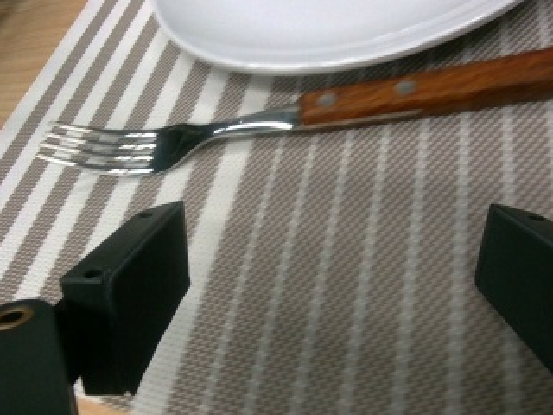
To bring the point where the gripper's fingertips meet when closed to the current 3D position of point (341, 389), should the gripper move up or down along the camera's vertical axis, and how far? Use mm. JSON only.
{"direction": "down", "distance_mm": 39}

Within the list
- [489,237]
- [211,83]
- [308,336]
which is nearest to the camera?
[489,237]

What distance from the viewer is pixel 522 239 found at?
0.073 m

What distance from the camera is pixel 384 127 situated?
0.432 feet

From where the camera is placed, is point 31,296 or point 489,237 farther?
point 31,296

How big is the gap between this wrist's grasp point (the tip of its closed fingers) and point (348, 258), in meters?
0.010

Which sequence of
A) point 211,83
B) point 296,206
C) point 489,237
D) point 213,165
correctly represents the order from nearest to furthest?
point 489,237 < point 296,206 < point 213,165 < point 211,83

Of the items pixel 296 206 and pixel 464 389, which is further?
pixel 296 206

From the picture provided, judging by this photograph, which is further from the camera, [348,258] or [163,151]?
[163,151]

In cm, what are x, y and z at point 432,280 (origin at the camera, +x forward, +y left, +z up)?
(10.3, -4.4, -2.1)

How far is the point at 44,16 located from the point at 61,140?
0.134 m

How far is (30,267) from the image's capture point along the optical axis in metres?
0.153

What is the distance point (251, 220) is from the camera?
5.14 inches

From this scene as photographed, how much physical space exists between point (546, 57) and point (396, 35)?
0.048 metres

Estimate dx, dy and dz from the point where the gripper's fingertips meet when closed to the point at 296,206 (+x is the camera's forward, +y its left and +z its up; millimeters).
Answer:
(16, 7, 9)

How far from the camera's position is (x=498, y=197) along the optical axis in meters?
0.107

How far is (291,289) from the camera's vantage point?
0.376 ft

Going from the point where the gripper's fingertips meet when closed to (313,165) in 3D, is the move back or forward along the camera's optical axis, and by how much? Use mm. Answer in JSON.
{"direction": "forward", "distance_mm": 22}

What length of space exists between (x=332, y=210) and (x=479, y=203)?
0.044 metres

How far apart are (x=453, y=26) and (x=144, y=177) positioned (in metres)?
0.127

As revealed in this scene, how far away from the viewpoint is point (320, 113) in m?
0.130

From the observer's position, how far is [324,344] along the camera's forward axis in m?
0.104

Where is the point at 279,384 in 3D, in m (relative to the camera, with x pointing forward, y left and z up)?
(0.103, -0.001, -0.049)

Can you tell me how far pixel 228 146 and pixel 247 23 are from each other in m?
0.066

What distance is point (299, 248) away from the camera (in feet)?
0.394

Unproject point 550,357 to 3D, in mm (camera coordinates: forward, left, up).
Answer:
(67, -51, -28)

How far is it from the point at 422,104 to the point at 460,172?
2.6 centimetres
